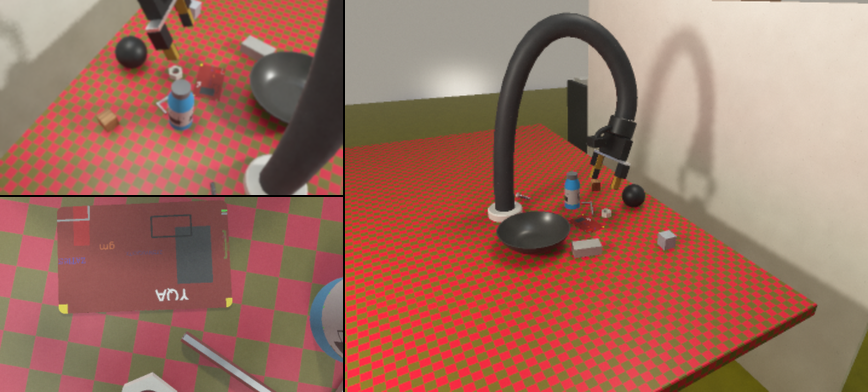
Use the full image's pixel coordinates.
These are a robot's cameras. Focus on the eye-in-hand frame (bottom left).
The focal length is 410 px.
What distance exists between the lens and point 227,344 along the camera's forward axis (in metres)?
0.20

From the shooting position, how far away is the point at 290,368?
20.3cm

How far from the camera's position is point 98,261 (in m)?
0.20

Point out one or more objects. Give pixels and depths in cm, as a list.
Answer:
- hex key (254, 381): 19.6 cm
- card (143, 257): 20.3 cm

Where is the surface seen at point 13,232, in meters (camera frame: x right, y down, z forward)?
(-0.080, -0.031, 0.202)

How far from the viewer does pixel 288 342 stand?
0.20 metres

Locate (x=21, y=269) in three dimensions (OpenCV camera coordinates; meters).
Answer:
(-0.076, -0.013, 0.201)

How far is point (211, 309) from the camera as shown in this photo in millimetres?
203

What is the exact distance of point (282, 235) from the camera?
0.21 meters

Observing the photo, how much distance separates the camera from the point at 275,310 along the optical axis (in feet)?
0.67

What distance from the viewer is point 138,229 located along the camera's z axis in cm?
20.4
